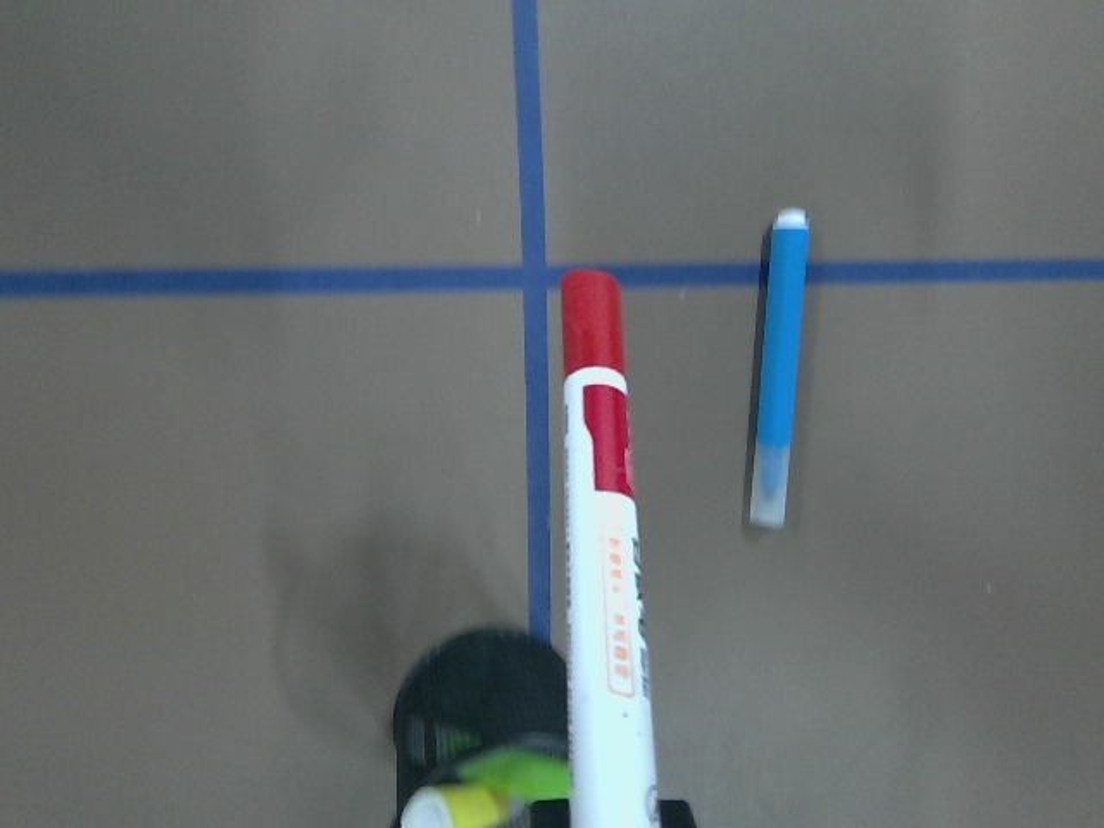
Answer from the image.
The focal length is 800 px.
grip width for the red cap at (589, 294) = 0.013 m.
